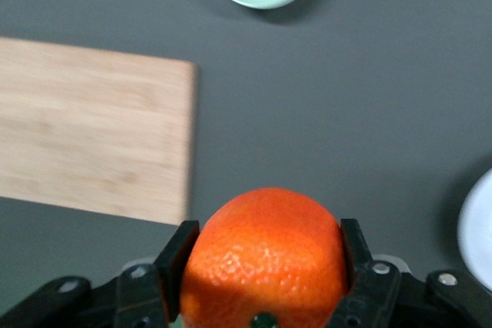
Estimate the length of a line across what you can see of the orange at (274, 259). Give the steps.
Physical size ~ 5.8 cm
Edges: (189, 259), (344, 259)
Size in pixels = 344 - 189 = 155 px
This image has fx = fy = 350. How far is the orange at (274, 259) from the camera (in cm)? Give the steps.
Distance = focal length * physical size / size in pixels = 350 * 5.8 / 155 = 13.1 cm
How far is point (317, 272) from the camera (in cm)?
12.3
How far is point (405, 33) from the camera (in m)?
0.450
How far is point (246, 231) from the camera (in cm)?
13.0
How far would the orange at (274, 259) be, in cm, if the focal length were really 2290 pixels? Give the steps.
Distance = focal length * physical size / size in pixels = 2290 * 5.8 / 155 = 85.7 cm
